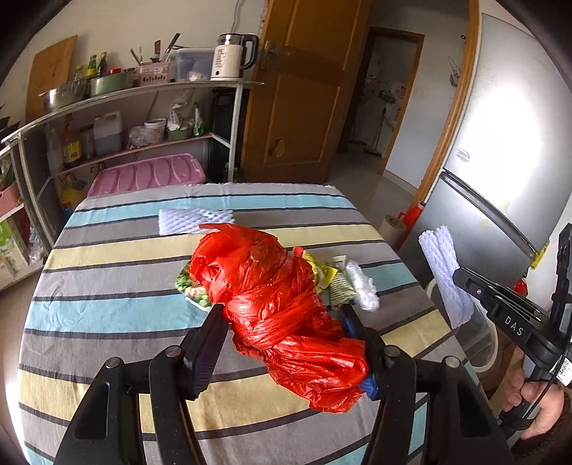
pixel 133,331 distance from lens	175 mm
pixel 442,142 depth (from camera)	886 mm
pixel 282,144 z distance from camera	1244 mm
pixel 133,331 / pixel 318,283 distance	217 mm
